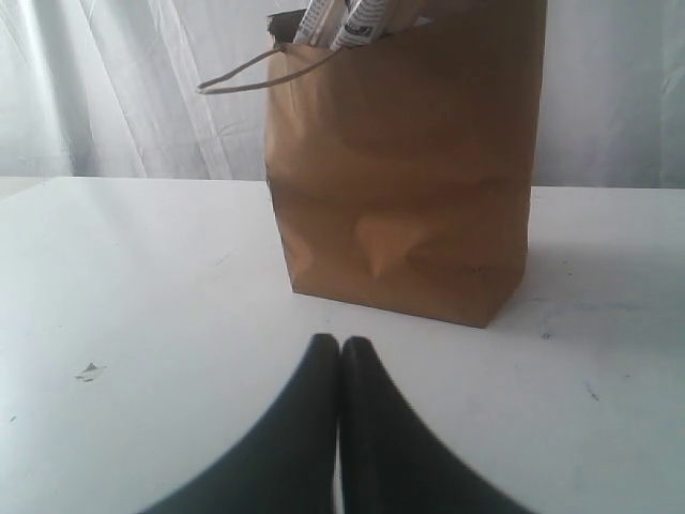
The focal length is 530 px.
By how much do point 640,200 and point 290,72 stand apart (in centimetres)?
44.7

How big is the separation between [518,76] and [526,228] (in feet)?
0.507

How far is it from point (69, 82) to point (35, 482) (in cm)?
115.6

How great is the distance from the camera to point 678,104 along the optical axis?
690 millimetres

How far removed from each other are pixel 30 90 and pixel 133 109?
0.388 metres

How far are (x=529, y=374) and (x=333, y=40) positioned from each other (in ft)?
0.990

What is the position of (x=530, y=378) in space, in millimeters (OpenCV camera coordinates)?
(143, 108, 401)

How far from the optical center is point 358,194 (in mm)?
472

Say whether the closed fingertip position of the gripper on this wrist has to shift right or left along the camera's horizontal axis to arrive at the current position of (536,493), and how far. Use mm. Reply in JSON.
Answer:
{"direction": "right", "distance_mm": 117}

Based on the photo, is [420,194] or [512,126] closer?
[512,126]

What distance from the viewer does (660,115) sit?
27.76 inches

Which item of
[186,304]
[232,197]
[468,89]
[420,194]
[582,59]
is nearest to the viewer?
[468,89]

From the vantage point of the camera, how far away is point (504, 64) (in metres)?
0.369

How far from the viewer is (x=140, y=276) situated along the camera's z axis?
694mm

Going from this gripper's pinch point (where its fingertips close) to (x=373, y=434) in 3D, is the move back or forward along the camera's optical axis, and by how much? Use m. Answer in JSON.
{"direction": "back", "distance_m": 0.042}

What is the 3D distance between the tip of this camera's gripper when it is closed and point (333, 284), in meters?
0.417

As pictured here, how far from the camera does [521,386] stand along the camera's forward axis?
396mm

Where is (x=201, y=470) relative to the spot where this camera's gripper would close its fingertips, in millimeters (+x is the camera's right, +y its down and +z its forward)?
(-99, 136, 260)

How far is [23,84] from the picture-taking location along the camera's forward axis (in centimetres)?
140.9

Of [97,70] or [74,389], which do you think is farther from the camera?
[97,70]

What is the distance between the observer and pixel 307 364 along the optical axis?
10.0 cm

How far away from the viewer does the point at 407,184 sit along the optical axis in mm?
444

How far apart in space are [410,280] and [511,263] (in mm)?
92

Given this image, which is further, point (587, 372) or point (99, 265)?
point (99, 265)

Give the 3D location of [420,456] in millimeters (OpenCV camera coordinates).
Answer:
(11, 30, 73)

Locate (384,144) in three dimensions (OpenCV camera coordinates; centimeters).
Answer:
(3.6, -7.6, 43.5)

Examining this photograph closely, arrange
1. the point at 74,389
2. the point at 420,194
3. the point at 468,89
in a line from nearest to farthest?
the point at 468,89, the point at 420,194, the point at 74,389
